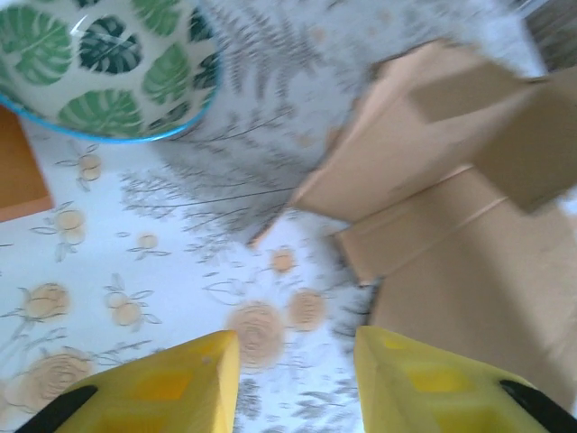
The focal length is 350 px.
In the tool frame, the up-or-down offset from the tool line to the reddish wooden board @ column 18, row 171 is 0.016 m up.
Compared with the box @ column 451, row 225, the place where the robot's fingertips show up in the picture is lower.
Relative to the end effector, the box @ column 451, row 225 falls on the right.
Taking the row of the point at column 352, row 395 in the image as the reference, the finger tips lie above it.
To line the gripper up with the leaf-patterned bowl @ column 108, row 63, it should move 0.117 m left and 0.063 m up.
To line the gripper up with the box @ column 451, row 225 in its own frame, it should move 0.156 m right and 0.088 m down.
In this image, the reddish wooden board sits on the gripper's left.
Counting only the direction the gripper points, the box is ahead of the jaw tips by 0.241 m.
